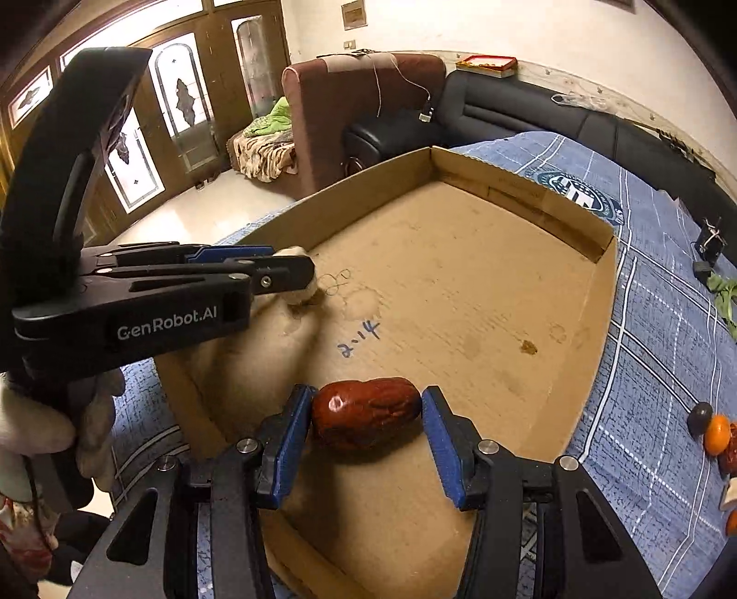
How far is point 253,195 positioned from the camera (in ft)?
6.484

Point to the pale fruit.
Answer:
(301, 294)

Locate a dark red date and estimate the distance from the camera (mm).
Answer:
(367, 415), 103 mm

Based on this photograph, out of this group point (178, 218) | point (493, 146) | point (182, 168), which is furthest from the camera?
point (182, 168)

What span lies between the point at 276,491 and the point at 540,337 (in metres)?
0.160

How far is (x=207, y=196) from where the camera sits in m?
2.175

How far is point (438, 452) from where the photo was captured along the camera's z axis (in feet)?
0.287

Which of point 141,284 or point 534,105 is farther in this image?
point 534,105

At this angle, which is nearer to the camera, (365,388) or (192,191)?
(365,388)

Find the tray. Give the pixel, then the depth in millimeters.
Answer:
(602, 294), 139 millimeters

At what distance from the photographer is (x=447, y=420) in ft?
0.297

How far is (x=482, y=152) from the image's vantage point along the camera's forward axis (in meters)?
0.320

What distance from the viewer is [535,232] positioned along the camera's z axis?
8.28 inches

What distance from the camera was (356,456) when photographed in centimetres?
11.9

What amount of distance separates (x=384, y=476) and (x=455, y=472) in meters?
0.054

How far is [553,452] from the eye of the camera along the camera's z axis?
0.083m

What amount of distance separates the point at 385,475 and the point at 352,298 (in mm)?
105

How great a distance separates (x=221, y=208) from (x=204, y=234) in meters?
0.345

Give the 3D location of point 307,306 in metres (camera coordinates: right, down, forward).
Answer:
(-0.035, -0.007, 0.175)

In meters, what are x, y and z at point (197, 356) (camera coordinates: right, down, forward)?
(-0.107, 0.025, 0.159)
